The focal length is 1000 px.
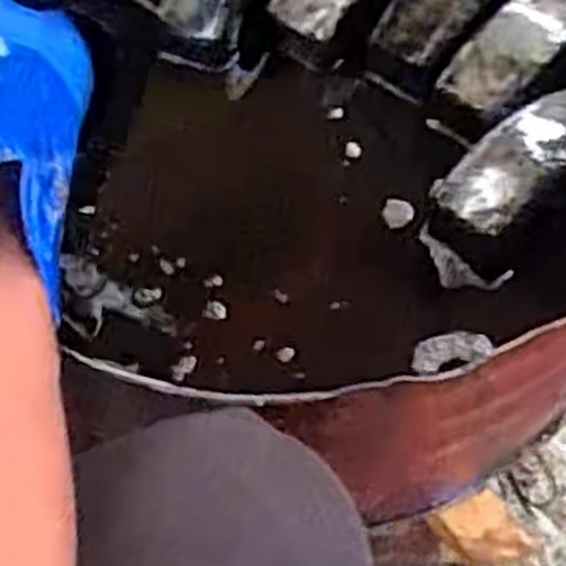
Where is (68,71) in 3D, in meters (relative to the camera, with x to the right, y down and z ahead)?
(-0.098, -0.096, 0.460)

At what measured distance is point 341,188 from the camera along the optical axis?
749 millimetres

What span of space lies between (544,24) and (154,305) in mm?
356

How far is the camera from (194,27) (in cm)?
76.9

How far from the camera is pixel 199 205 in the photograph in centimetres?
72.6

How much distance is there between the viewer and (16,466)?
347 mm

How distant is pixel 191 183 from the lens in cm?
72.9

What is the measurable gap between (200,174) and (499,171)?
8.32 inches

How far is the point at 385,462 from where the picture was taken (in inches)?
24.34

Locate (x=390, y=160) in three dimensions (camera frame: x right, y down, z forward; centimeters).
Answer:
(7.9, -9.0, 76.2)

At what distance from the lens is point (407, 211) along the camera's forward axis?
0.72m

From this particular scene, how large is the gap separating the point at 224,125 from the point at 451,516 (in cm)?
33.6

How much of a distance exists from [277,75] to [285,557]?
20.17 inches

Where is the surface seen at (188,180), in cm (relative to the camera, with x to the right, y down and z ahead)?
(-6.9, -7.3, 73.0)

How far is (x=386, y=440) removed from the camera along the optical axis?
604 mm

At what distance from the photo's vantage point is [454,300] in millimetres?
692
